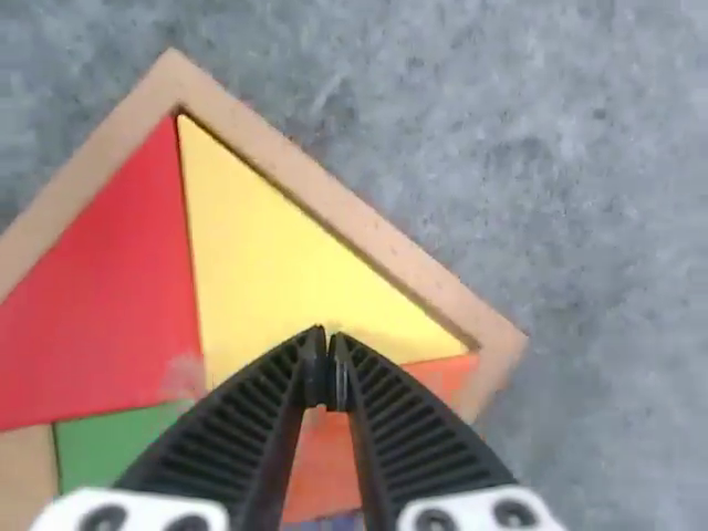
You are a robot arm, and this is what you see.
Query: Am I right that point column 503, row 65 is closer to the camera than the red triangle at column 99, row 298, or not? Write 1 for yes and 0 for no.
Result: 0
